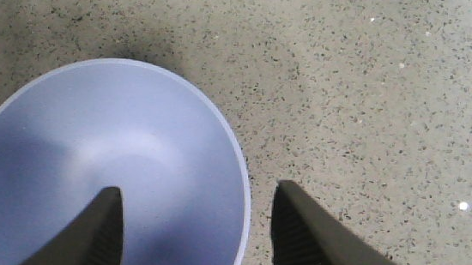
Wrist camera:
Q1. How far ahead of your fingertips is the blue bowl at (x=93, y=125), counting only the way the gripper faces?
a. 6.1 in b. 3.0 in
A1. a. 6.1 in

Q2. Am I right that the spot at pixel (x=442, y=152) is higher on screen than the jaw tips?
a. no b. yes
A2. b. yes

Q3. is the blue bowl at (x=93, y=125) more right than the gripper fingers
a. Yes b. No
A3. b. No

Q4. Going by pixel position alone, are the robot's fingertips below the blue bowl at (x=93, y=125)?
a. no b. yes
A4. b. yes

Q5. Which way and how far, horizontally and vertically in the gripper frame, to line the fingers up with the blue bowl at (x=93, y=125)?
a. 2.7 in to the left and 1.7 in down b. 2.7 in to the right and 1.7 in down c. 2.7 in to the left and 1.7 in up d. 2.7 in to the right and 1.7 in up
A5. a. 2.7 in to the left and 1.7 in down

